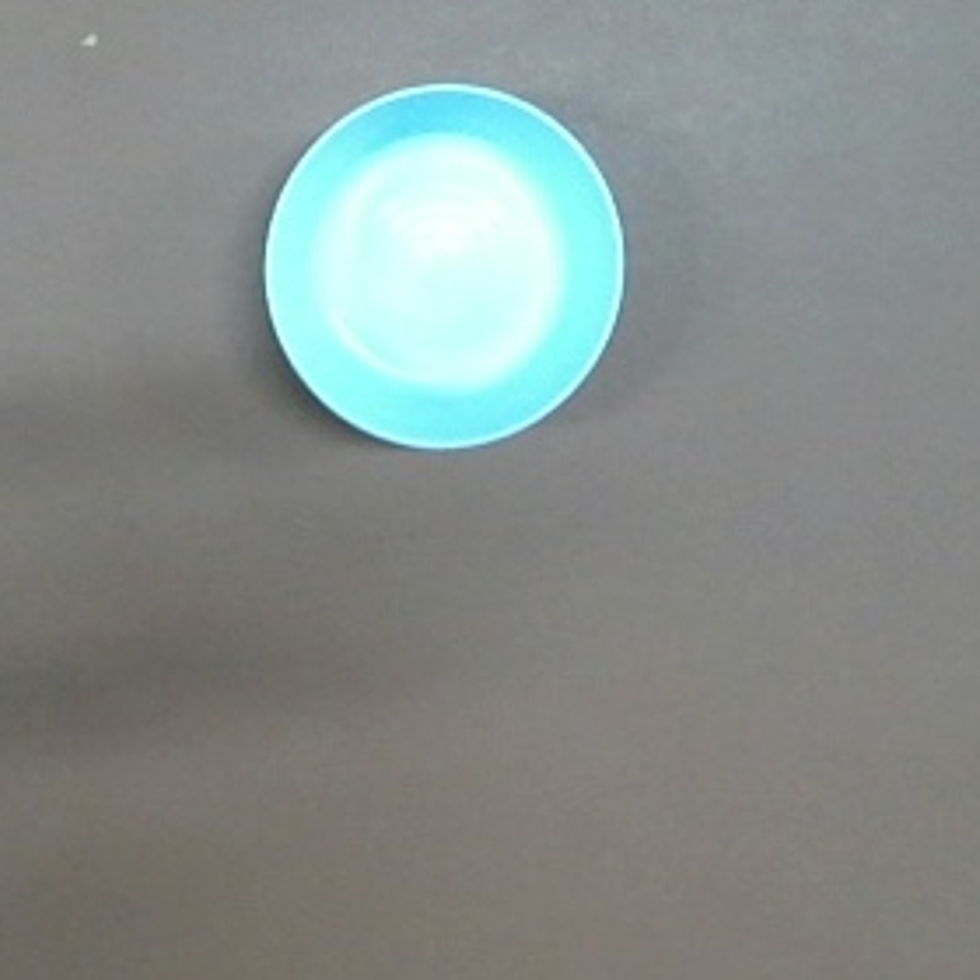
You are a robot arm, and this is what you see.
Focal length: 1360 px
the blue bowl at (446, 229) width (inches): 5
